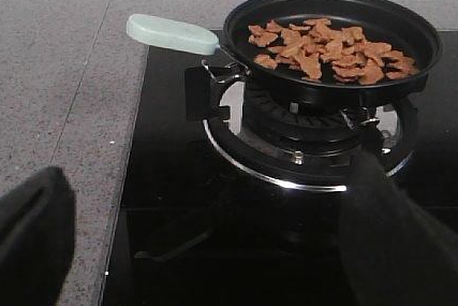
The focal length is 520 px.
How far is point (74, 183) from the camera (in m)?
0.390
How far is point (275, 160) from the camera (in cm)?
38.9
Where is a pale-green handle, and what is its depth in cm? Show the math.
Pixel: (151, 30)
Opposite edges: (127, 26), (218, 42)
Span in the image = √((218 - 127)² + (42 - 26)²) = 92 px
Real span ≈ 6.3 cm
Distance = focal length · real span / span in the image = 520 · 6.3 / 92 = 35.6 cm
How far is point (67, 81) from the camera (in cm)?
50.5
